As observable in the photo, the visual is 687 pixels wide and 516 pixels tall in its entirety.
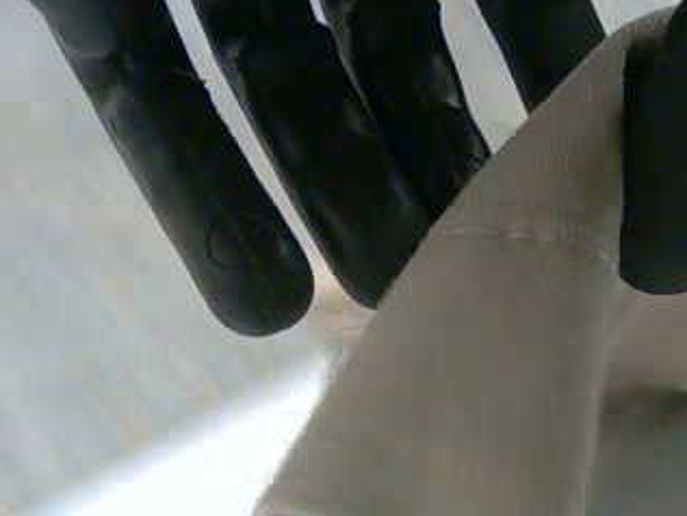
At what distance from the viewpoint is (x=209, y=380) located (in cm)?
74.3

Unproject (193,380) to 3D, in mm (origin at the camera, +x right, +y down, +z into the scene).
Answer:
(-123, 104, 742)

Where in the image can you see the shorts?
[482,378]

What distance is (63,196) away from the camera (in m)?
0.711

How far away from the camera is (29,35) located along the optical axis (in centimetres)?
69.4

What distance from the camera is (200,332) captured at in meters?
0.737

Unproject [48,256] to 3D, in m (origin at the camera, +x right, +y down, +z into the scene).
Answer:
(-0.228, 0.001, 0.715)

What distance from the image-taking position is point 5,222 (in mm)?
707

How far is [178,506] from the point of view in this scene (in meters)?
0.607

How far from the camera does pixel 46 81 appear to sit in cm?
69.9

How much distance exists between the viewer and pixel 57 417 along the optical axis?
73.1cm

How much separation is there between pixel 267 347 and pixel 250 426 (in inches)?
2.79
